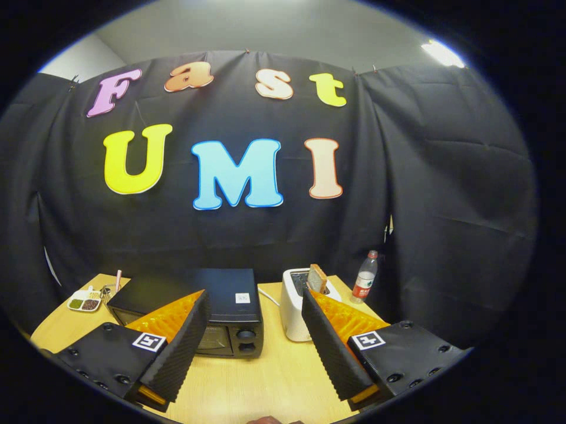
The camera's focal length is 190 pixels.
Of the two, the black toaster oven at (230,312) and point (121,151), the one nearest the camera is the black toaster oven at (230,312).
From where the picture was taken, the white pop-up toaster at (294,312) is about 369 millimeters away.
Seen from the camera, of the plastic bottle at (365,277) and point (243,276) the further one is the plastic bottle at (365,277).
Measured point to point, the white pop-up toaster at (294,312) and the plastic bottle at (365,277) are 319 millimeters apart.
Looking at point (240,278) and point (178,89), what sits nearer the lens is point (240,278).
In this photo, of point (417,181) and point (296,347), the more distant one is point (417,181).
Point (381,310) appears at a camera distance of 764 millimeters.
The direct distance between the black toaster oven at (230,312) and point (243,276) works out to 163 millimeters.
